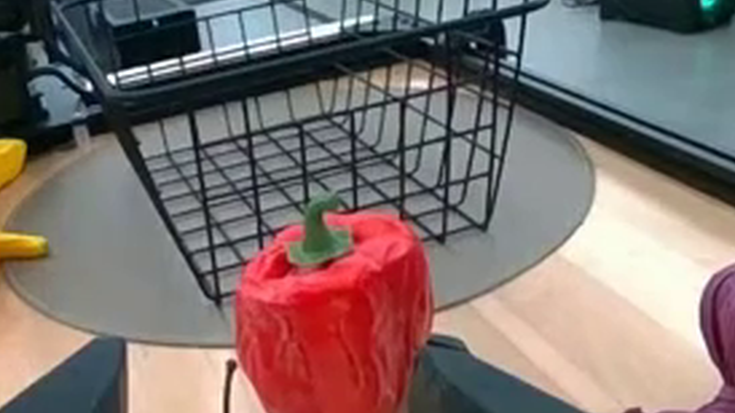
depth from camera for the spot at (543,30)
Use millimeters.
4362 millimeters.

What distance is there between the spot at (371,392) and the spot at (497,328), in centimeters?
Somewhere around 10.2 centimeters.

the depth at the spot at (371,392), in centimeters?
About 32.7 centimeters.

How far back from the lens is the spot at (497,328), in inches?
Somewhere near 16.2 inches.

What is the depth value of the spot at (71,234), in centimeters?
That's 54.6 centimeters.

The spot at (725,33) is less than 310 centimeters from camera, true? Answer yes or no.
no

